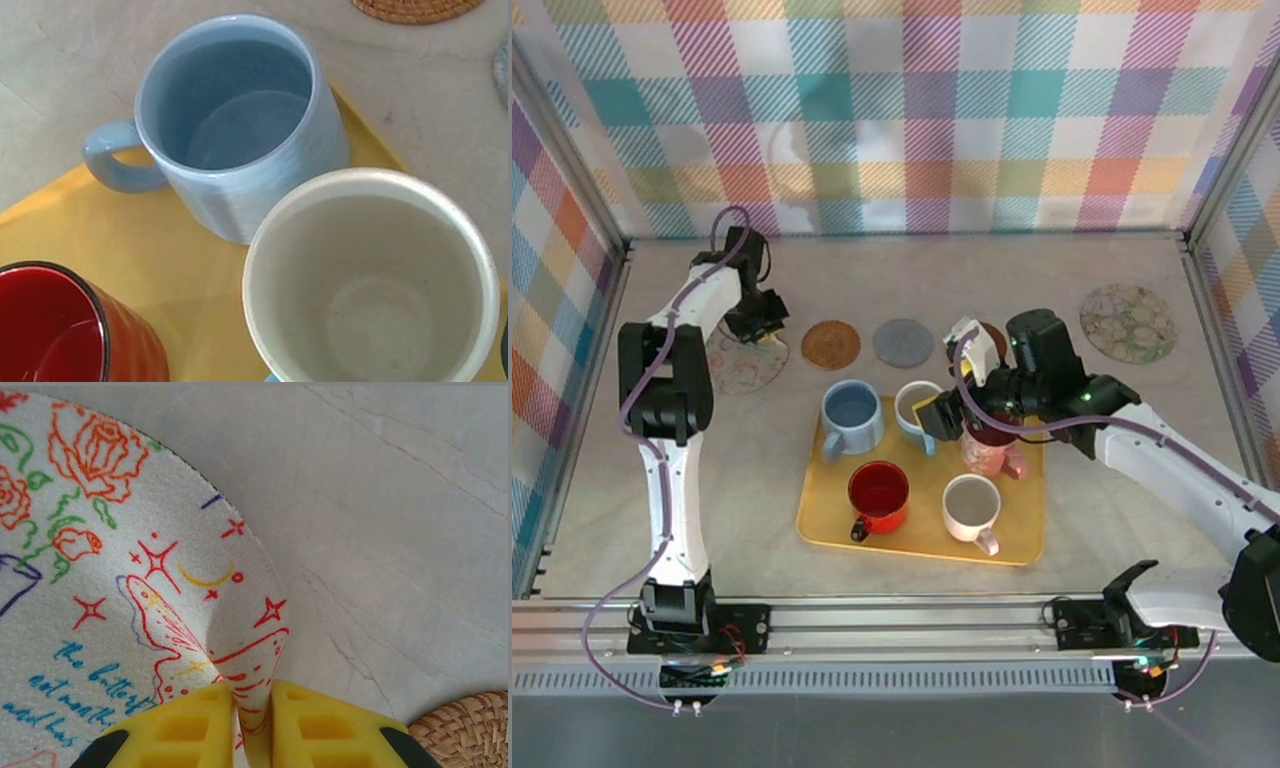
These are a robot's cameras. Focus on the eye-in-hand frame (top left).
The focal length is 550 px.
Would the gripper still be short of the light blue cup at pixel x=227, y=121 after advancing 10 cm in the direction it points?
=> yes
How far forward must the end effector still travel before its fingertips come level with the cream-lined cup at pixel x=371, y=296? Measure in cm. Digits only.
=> 13.6
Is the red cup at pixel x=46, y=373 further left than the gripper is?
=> yes
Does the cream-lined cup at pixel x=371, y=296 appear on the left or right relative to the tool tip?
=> right
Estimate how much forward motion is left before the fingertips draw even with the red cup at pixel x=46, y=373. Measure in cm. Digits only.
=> 13.3
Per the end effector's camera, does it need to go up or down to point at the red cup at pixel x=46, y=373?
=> down
